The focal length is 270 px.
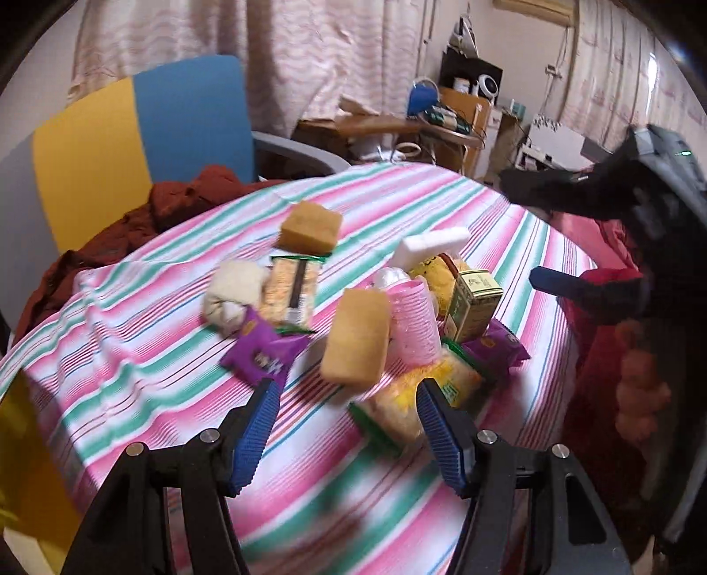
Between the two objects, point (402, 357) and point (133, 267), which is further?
point (133, 267)

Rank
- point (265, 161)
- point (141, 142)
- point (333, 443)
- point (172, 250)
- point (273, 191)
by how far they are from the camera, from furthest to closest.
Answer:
point (265, 161), point (141, 142), point (273, 191), point (172, 250), point (333, 443)

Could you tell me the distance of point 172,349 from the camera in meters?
0.216

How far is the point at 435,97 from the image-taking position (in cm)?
138.6

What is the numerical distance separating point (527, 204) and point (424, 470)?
174 mm

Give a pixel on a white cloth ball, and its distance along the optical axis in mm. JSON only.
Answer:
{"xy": [232, 297], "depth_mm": 215}

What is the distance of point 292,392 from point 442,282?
0.164 m

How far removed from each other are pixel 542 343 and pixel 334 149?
2.850ft

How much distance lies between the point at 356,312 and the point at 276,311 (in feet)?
0.285

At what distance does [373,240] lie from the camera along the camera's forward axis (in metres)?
0.349

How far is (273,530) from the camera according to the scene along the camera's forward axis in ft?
0.415

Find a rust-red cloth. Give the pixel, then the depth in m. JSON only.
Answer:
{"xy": [177, 199], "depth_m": 0.408}

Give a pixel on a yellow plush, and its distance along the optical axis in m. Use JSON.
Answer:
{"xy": [438, 274], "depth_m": 0.243}

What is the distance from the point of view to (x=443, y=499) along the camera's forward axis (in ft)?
0.480

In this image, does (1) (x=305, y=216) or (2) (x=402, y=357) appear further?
(1) (x=305, y=216)

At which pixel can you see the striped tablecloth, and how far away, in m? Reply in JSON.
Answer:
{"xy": [133, 363], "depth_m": 0.189}

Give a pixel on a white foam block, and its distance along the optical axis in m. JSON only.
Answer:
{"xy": [429, 246], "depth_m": 0.256}

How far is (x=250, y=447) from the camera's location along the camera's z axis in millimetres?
78

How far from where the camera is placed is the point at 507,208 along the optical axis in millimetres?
489

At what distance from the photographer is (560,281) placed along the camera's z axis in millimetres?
153

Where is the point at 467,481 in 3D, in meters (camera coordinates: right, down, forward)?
(0.034, 0.048, 0.060)

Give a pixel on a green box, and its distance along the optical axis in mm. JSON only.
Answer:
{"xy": [473, 305], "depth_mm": 193}

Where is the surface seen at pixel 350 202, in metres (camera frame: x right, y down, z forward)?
(0.005, -0.170, 0.410)
